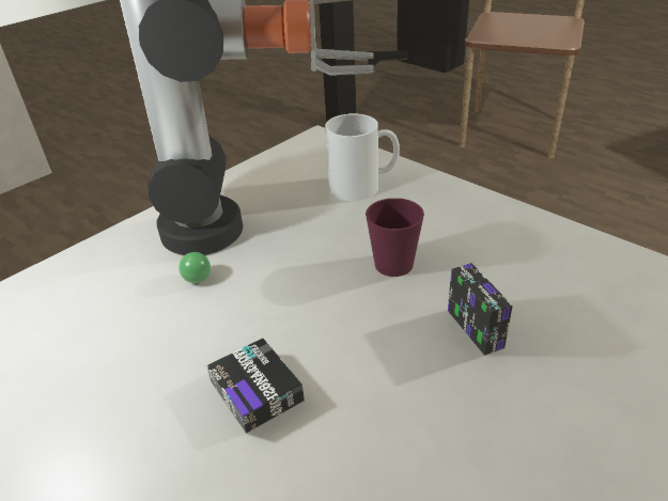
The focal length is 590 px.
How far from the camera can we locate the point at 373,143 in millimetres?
924

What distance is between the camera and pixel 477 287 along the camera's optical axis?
67.4cm

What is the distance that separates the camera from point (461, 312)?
0.711 meters

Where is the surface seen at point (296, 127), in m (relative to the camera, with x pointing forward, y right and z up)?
(2.849, -0.177, 0.587)

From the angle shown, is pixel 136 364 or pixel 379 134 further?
pixel 379 134

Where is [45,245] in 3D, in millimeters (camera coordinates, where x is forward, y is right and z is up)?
(2166, -1044, 18)

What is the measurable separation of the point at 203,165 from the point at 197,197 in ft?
0.148

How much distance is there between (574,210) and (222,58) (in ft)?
5.780

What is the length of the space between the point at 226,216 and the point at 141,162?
1910 millimetres

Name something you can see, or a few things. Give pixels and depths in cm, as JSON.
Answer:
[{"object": "box", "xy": [255, 384], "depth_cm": 63.0}, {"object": "mug", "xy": [355, 156], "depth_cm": 92.0}, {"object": "ball", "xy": [195, 267], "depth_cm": 79.2}, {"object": "cup", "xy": [394, 241], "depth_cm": 76.1}]

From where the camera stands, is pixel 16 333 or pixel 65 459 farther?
pixel 16 333

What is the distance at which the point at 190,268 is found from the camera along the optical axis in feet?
2.595

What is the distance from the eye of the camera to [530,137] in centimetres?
265.4

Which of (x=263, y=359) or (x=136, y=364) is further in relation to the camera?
(x=136, y=364)

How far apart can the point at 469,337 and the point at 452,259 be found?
0.515 feet

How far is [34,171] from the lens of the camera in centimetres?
253.8

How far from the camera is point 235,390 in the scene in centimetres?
62.5

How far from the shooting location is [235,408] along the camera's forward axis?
1.998 feet
